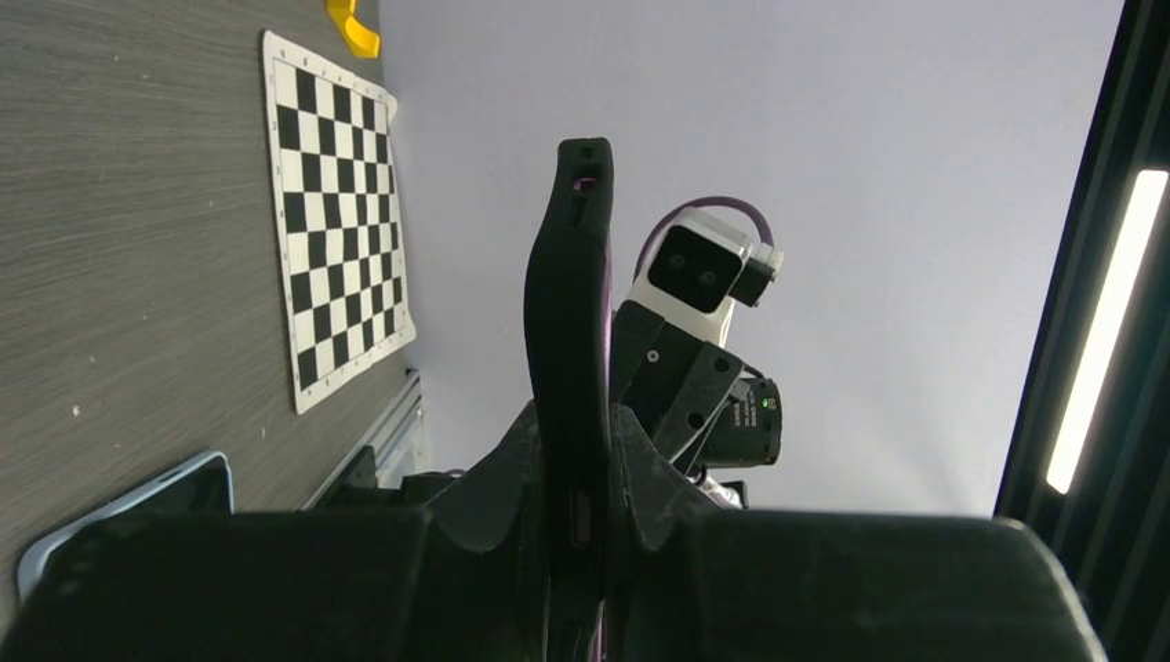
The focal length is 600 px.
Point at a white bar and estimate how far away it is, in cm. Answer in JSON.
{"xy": [1151, 178], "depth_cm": 195.8}
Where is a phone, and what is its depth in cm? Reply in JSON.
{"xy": [192, 488], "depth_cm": 40.2}
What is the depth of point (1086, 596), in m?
2.153
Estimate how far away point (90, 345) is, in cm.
33.2
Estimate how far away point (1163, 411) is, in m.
1.896
